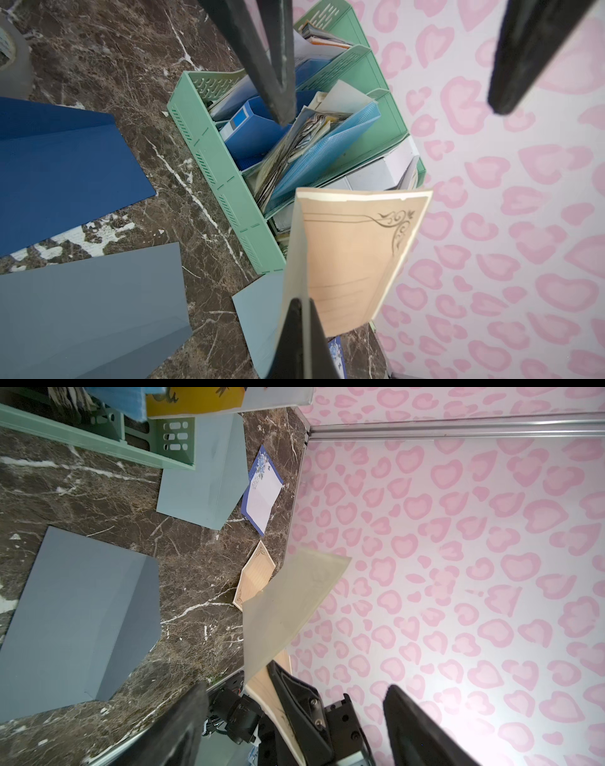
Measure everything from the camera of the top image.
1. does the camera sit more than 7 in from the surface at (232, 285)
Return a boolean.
True
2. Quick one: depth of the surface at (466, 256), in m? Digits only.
0.465
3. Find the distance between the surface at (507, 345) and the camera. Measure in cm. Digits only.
46.1
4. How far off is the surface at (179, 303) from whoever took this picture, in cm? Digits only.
30.0
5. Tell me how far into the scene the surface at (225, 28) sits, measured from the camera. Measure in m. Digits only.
0.074
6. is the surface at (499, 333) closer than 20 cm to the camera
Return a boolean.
False
